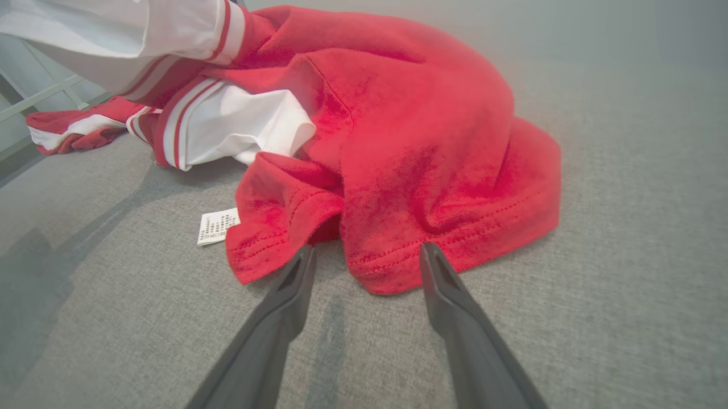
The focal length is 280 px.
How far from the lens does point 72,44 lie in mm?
132

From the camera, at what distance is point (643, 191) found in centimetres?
12.4

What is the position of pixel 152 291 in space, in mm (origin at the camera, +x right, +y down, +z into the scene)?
(-119, 35, 158)

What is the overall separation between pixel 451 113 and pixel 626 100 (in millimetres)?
158

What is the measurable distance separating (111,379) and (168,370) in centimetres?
3.4

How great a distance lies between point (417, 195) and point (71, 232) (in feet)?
0.926

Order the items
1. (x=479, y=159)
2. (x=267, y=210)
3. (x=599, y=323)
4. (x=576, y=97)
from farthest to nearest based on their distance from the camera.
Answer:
(x=576, y=97) > (x=267, y=210) > (x=479, y=159) > (x=599, y=323)

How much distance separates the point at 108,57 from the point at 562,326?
0.774 ft

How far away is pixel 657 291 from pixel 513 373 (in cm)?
8.0

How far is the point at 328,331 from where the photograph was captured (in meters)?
0.116

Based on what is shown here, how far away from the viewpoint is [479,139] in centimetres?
11.8

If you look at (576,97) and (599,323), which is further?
(576,97)

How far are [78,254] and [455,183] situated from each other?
0.862ft

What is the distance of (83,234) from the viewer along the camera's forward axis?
21.5 cm

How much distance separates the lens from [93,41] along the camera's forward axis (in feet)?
0.444

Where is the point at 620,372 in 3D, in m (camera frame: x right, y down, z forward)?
(0.079, 0.044, 0.083)

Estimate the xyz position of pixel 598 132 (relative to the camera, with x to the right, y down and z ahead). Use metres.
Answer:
(0.140, -0.058, 0.163)

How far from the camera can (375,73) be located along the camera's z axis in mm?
151

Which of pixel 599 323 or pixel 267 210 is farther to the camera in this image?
pixel 267 210

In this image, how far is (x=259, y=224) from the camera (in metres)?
0.136

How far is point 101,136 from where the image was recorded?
12.44 inches

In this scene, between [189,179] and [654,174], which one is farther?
[189,179]

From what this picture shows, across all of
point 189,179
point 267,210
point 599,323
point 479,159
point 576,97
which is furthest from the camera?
point 189,179
